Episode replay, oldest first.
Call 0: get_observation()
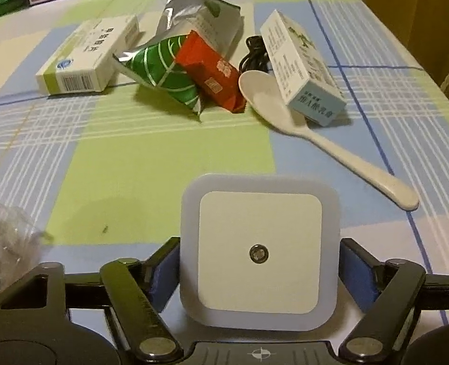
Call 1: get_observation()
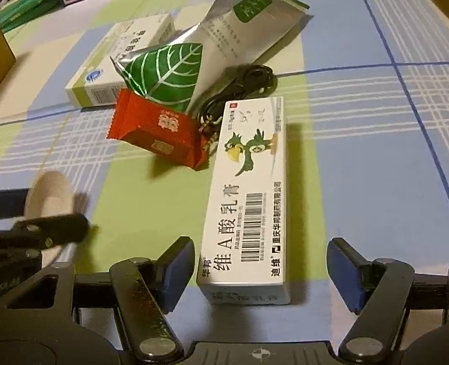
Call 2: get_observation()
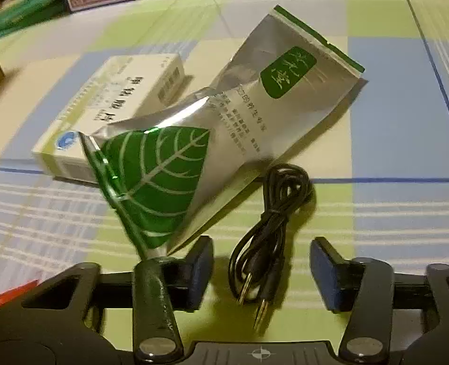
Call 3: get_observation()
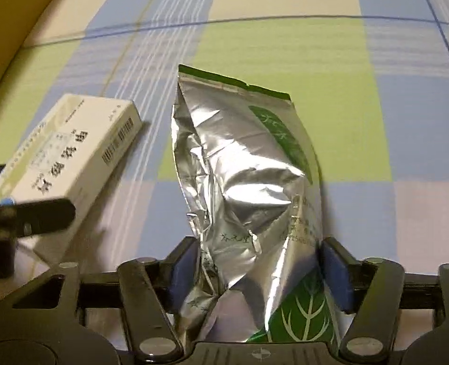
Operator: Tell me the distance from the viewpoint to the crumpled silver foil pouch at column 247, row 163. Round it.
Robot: The picture puts the crumpled silver foil pouch at column 247, row 163 at a depth of 13 centimetres.
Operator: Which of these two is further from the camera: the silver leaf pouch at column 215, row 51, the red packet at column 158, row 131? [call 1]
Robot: Depth comparison of the silver leaf pouch at column 215, row 51 and the red packet at column 158, row 131: the farther is the silver leaf pouch.
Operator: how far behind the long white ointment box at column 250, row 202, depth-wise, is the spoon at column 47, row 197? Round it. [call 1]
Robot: With the long white ointment box at column 250, row 202 set to zero depth, the spoon at column 47, row 197 sits at 5 centimetres.
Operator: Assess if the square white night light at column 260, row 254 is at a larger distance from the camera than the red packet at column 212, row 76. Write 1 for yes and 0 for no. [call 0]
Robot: 0
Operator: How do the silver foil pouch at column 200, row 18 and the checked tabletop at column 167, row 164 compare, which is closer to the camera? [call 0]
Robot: Of the silver foil pouch at column 200, row 18 and the checked tabletop at column 167, row 164, the camera is closer to the checked tabletop.
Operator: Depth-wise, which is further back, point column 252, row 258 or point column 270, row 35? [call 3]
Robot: Of point column 252, row 258 and point column 270, row 35, the more remote from the camera is point column 270, row 35.
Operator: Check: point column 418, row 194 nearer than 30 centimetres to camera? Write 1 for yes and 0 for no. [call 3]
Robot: 1
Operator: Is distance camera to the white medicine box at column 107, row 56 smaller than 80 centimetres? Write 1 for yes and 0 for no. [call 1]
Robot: 1
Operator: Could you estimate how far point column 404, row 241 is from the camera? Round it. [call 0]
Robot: The camera depth at point column 404, row 241 is 18 centimetres.
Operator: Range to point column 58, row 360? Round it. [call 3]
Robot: The distance from the camera to point column 58, row 360 is 5 centimetres.
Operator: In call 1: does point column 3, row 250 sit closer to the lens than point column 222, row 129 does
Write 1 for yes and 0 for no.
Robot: 1
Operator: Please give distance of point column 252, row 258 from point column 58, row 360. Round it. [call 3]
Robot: Taking depth into account, point column 252, row 258 and point column 58, row 360 are 8 centimetres apart.
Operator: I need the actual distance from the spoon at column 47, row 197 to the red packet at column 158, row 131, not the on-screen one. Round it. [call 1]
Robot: Straight-line distance, the spoon at column 47, row 197 to the red packet at column 158, row 131: 9 centimetres.
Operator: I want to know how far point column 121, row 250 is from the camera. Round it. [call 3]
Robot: The depth of point column 121, row 250 is 20 centimetres.
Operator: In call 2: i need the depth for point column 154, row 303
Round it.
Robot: Looking through the camera, point column 154, row 303 is about 8 centimetres away.
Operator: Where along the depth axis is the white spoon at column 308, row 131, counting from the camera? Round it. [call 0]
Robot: In camera coordinates, the white spoon at column 308, row 131 has a depth of 24 centimetres.
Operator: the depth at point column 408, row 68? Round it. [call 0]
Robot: Judging by eye, point column 408, row 68 is 30 centimetres from the camera.
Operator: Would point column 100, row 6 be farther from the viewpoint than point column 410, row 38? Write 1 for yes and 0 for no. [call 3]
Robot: 1
